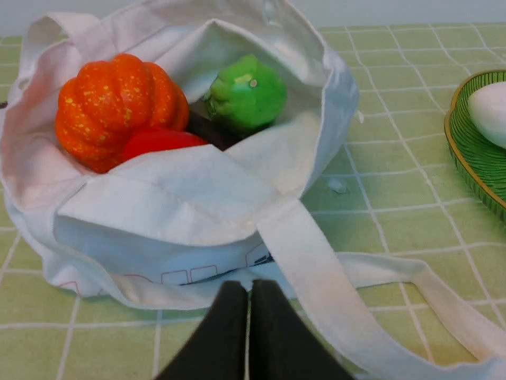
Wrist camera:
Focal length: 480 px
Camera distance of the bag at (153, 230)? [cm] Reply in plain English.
The camera is separated from the bag at (153, 230) by 23.2 centimetres.
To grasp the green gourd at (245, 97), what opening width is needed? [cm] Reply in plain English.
The estimated width of the green gourd at (245, 97) is 4.6 centimetres.
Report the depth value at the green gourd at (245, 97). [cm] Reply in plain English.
The camera is separated from the green gourd at (245, 97) by 28.9 centimetres.
